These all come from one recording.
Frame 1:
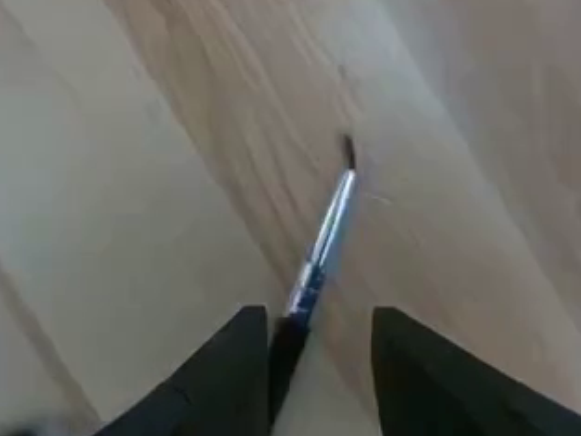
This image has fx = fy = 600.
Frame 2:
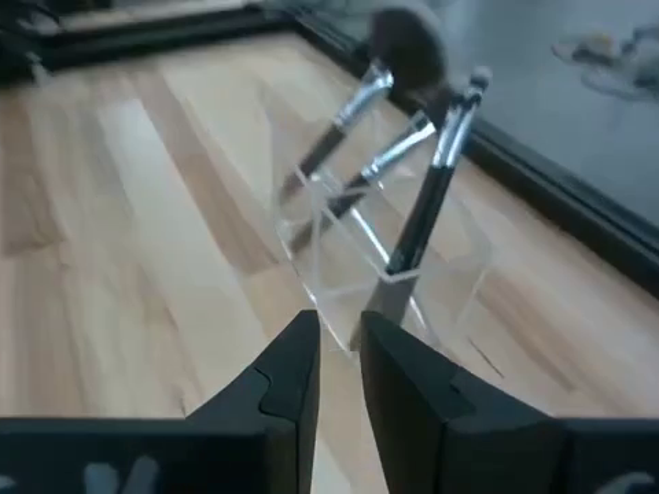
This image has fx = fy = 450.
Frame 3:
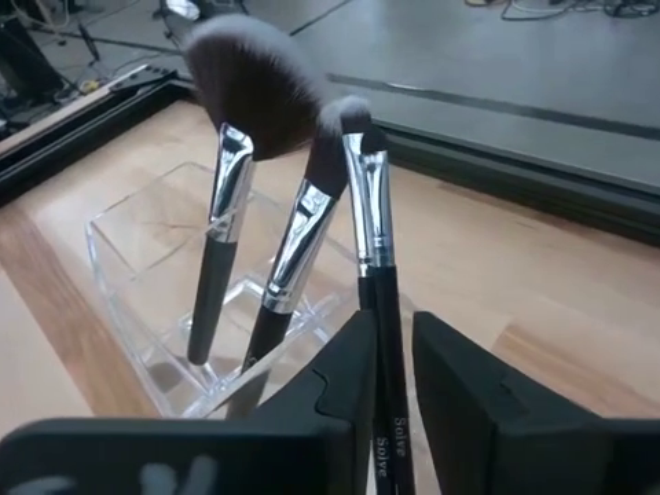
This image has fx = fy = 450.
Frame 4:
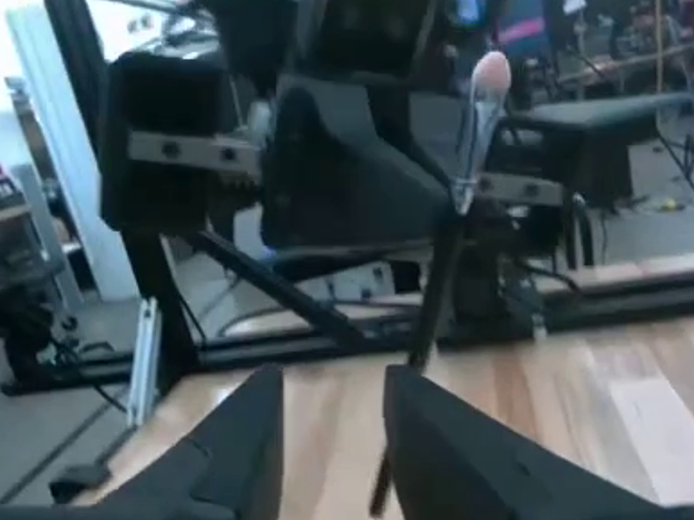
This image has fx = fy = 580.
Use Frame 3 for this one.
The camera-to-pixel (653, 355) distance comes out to 17 cm.
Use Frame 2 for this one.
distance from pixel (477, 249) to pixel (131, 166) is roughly 27 cm
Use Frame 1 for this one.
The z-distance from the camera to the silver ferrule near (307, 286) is 11 cm.
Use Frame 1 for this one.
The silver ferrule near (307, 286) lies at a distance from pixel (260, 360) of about 3 cm.
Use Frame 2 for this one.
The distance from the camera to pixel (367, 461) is 20 cm.
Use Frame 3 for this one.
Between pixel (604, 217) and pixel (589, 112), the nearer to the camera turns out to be pixel (604, 217).
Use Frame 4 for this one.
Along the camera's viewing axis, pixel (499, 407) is 49 cm out.
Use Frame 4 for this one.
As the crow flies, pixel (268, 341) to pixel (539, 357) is 31 cm.
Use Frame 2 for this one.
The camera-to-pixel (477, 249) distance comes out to 31 cm.
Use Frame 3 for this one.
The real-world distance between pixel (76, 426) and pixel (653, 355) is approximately 20 cm.
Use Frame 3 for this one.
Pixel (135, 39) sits 376 cm from the camera.
